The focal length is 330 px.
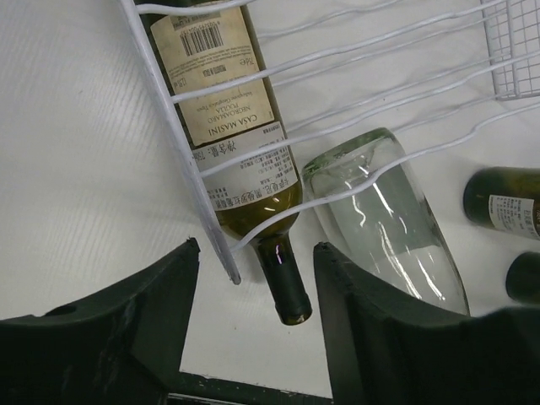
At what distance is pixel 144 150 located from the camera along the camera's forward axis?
0.903ft

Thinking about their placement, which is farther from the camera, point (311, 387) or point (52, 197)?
point (311, 387)

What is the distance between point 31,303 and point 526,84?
0.570 metres

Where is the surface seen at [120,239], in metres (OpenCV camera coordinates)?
(-0.129, 0.028, 0.279)

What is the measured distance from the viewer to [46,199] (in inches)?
10.16

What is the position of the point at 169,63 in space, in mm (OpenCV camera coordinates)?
(-65, -90, 207)

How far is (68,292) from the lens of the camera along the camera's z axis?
0.894 feet

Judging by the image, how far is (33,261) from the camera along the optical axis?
26.1 centimetres

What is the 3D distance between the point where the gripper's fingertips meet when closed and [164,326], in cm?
5.9

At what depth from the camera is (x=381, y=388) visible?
0.219ft

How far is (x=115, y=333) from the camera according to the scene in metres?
0.068

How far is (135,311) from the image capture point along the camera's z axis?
0.078 meters

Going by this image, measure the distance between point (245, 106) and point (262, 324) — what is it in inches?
8.66

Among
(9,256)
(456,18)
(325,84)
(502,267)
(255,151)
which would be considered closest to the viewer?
(255,151)

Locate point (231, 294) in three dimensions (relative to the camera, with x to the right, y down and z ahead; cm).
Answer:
(-3.9, 8.4, 31.8)

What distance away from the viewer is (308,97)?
0.312 m

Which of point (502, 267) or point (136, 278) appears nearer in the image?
point (136, 278)

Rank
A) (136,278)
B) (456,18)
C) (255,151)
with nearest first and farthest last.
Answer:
(136,278) < (255,151) < (456,18)

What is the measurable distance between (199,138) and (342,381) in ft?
0.550

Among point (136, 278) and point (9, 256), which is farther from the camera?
point (9, 256)

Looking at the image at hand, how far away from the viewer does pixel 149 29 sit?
207 mm

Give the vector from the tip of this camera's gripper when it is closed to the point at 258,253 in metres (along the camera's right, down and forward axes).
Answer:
(-0.005, 0.019, 0.116)

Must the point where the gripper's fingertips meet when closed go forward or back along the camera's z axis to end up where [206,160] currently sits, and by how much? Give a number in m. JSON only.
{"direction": "forward", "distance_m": 0.070}

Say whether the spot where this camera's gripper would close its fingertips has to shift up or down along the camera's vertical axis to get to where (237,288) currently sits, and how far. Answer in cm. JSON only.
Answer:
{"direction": "down", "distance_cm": 6.1}

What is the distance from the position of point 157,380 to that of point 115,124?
0.229m

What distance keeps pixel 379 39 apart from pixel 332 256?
0.284 metres

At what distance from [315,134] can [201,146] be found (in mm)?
123
